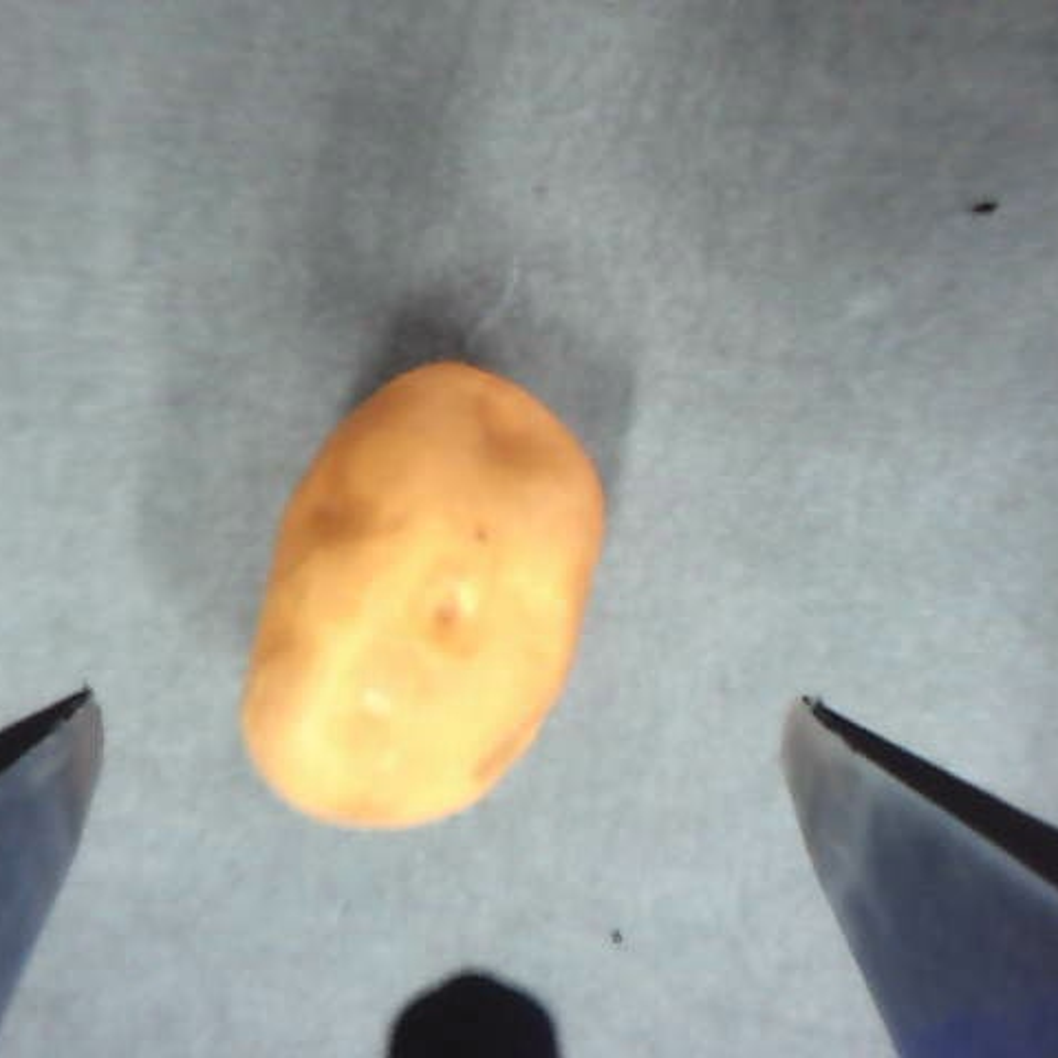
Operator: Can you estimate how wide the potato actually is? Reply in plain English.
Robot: It measures about 2.4in.
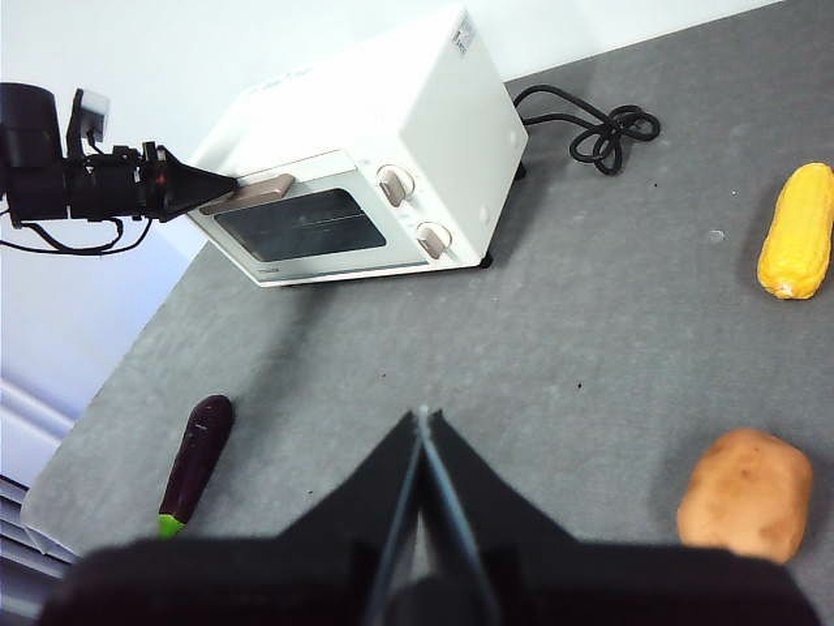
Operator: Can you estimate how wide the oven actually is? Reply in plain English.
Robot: It measures about 10.6in.
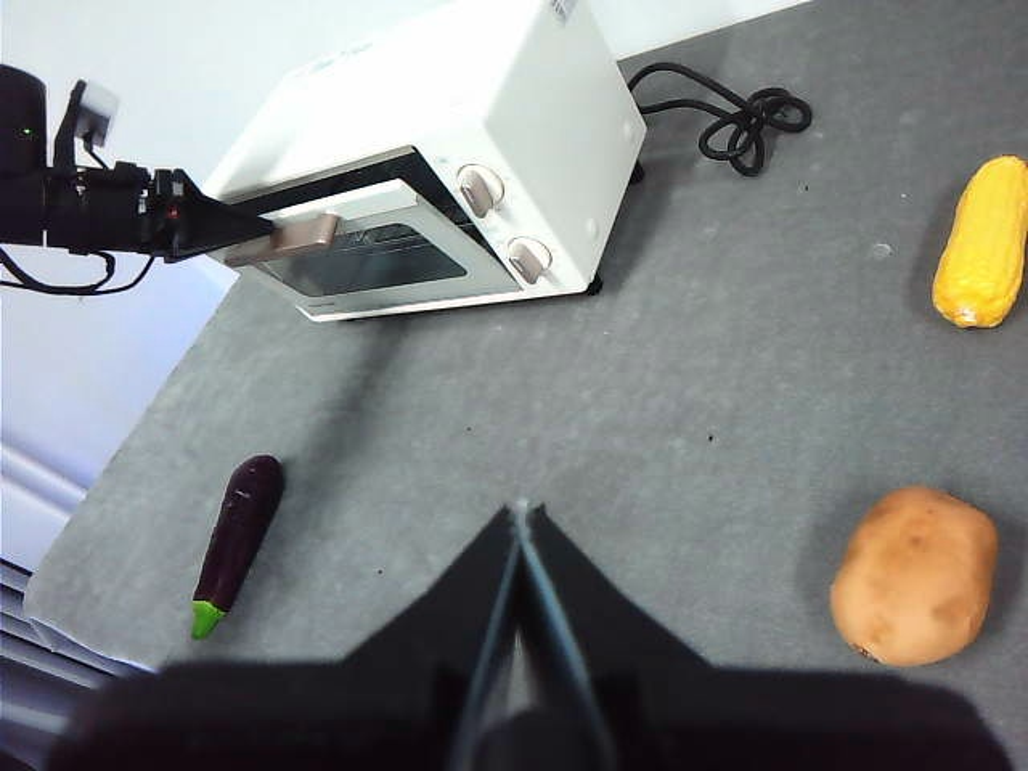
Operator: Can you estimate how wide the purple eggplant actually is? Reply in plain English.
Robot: It measures about 1.6in.
